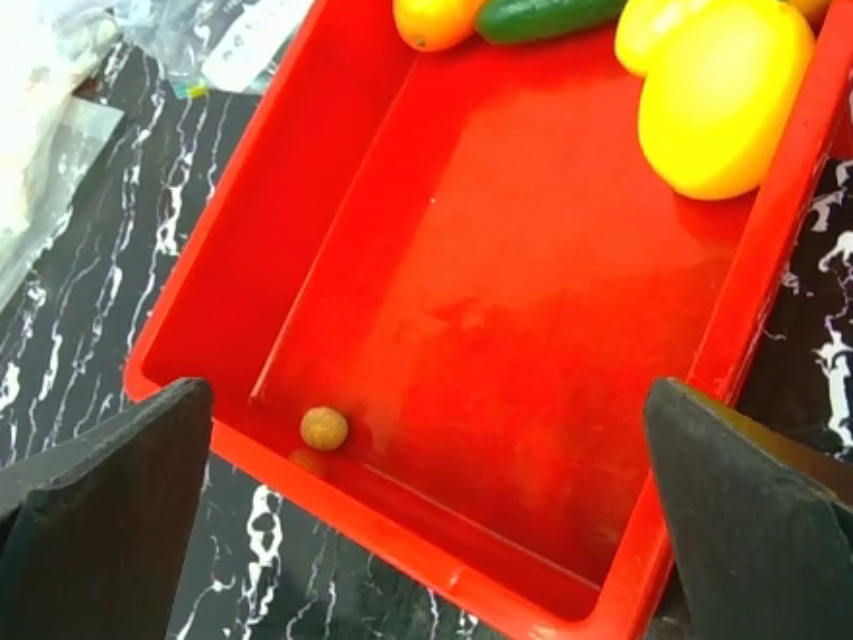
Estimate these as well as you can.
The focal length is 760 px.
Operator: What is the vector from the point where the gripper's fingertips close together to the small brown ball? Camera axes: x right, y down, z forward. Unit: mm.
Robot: (-53, 45, 232)
